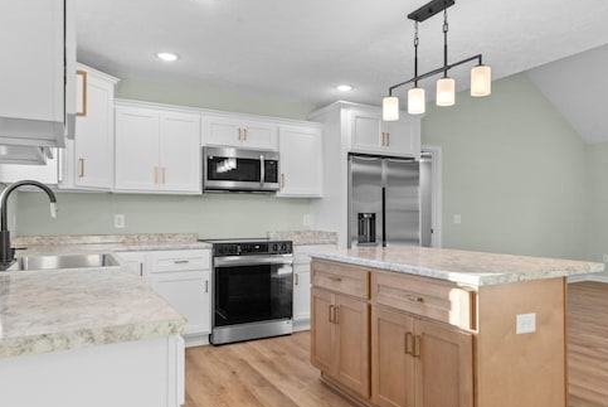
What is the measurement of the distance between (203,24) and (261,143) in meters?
1.62

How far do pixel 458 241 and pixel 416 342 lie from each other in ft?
13.3

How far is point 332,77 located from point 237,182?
1320 millimetres

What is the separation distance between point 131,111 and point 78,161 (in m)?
0.64

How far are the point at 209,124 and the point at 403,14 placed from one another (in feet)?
7.15

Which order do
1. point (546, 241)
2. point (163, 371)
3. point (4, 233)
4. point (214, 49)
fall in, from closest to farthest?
1. point (163, 371)
2. point (4, 233)
3. point (214, 49)
4. point (546, 241)

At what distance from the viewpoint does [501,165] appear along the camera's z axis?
6.33 m

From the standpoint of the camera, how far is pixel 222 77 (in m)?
4.26

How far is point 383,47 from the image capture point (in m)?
3.42

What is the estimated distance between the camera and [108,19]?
121 inches

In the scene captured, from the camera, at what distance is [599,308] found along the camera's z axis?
5128 millimetres

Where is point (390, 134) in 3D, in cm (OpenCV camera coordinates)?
(93, -73, 485)

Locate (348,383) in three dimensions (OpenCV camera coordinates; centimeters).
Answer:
(26, 106, 266)

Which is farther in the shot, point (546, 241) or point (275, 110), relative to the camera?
point (546, 241)

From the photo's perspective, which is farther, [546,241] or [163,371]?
[546,241]

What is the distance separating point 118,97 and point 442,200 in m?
3.84

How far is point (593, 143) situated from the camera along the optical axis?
23.8 feet

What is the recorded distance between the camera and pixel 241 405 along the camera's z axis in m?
2.72

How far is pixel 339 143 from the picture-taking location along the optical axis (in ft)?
15.2

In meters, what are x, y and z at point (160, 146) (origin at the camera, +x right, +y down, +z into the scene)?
(-1.25, -0.50, 4.19)

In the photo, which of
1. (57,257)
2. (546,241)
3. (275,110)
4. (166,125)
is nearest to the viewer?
(57,257)

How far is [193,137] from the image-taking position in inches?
170

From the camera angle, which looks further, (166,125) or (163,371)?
(166,125)
